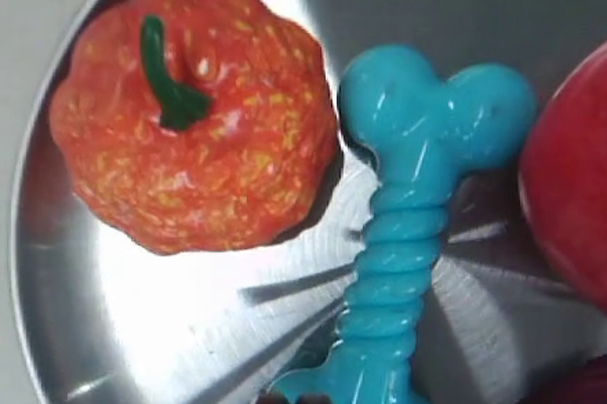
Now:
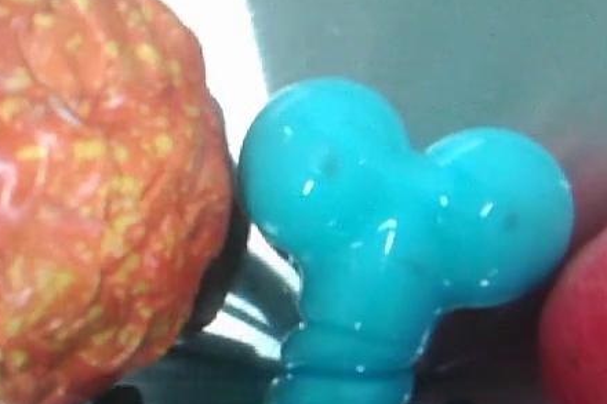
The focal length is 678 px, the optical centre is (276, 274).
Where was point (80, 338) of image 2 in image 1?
[270, 193]
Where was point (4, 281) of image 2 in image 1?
[239, 161]
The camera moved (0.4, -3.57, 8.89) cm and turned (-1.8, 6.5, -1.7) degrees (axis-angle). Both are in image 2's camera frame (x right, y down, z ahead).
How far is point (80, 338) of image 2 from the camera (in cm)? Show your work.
Same point in image 1: (270, 193)
Lens distortion: small
With the camera's turn undone = (270, 193) rotated by (1.8, -6.5, 1.7) degrees = (195, 169)
Disparity in y = 169 - 338 = -169 px
Pixels from centre = 169 - 274 = -105 px
Depth = (focal length × move down - pixels from centre × move ahead) / disparity = (678 × (-3.57) - (-105) × 8.89) / (-169) = (-2420.46 - (-933.45)) / (-169) = -1487.01 / (-169) = 8.8 cm
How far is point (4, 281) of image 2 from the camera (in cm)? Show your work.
Same point in image 1: (239, 161)
Lens distortion: small
With the camera's turn undone = (239, 161) rotated by (1.8, -6.5, 1.7) degrees = (164, 135)
Disparity in x = 164 - 4 = 160 px
Pixels from centre = 164 - 276 = -112 px
Depth = (focal length × move right - pixels from centre × move ahead) / disparity = (678 × 0.4 - (-112) × 8.89) / 160 = (271.2 - (-995.68)) / 160 = 1266.88 / 160 = 7.9 cm
